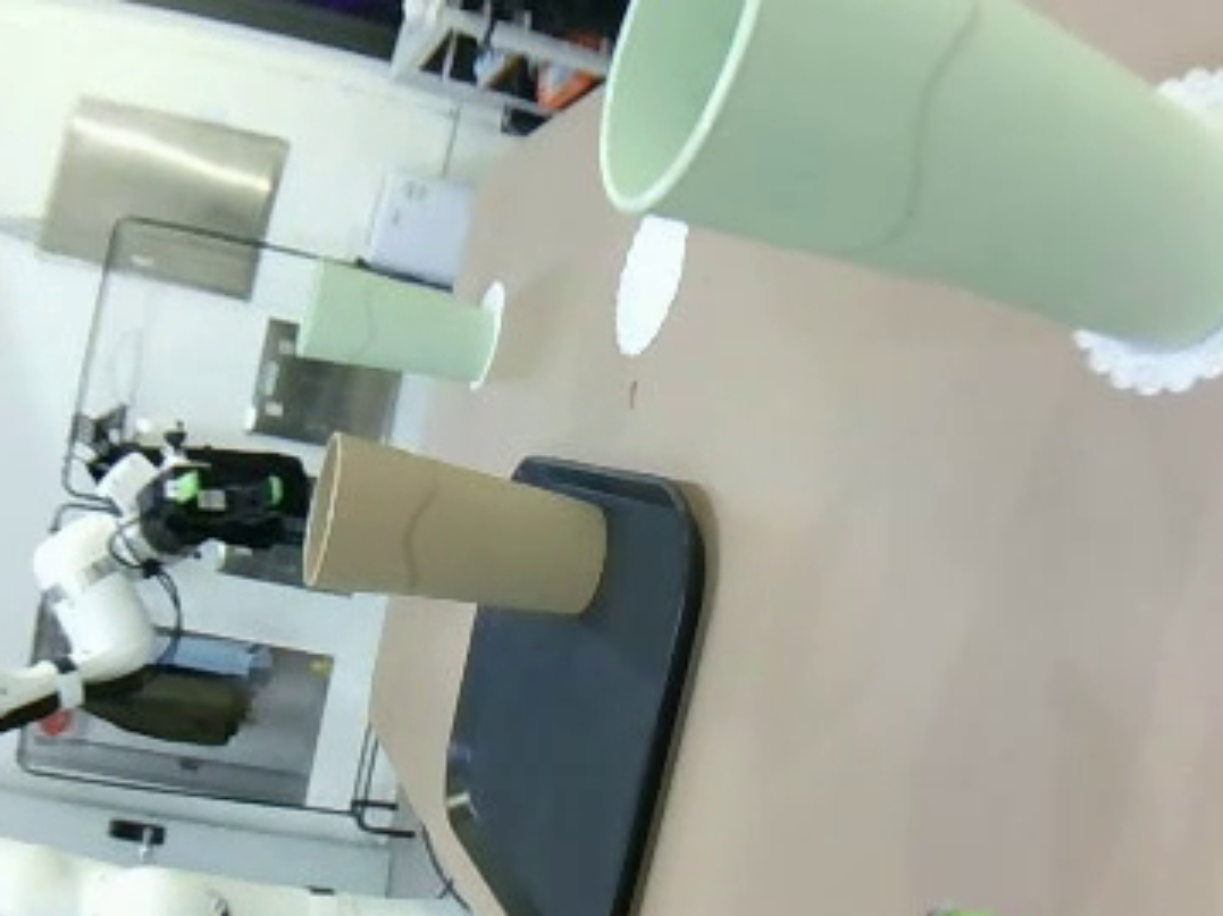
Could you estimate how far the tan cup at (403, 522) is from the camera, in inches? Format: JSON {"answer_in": 25.2}
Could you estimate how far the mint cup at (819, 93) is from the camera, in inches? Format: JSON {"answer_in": 9.0}
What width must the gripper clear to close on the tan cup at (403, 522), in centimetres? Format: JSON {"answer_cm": 7.0}
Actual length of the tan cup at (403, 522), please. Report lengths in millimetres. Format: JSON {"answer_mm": 161}
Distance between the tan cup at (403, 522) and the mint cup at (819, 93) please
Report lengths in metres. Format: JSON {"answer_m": 0.437}
